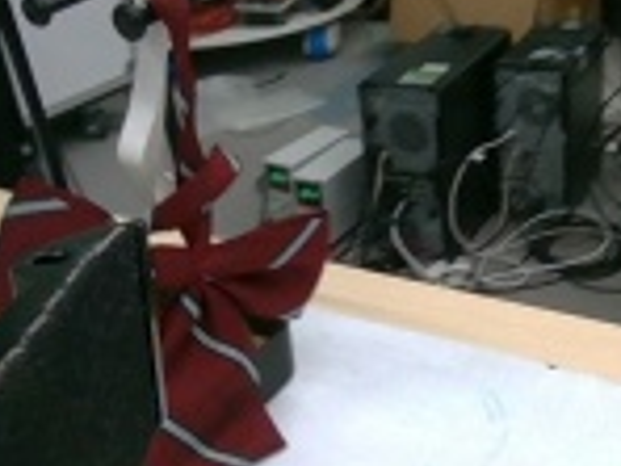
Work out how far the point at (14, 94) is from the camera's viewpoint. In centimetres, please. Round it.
156 centimetres.

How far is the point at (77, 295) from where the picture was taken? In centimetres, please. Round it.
8 centimetres.

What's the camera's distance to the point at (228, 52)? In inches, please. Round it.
130 inches.

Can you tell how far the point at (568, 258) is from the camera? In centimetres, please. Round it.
174 centimetres.

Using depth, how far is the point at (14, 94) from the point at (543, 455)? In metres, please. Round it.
1.36 metres.

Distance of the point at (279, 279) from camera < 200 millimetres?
No.

